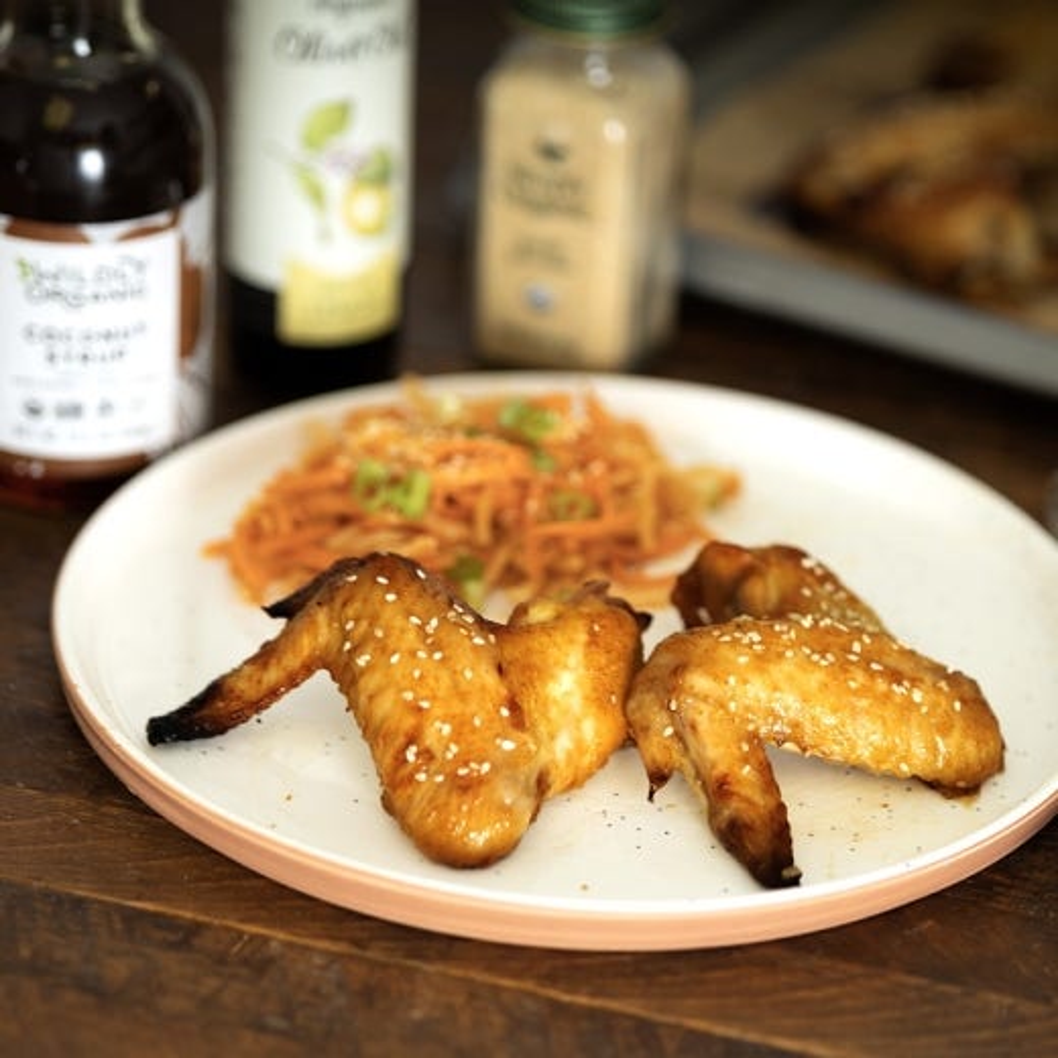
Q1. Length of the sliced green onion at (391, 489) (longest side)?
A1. I'd say 0.8 inches.

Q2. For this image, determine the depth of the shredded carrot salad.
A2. About 35.7 inches.

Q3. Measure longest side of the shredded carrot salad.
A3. Approximately 5.8 inches.

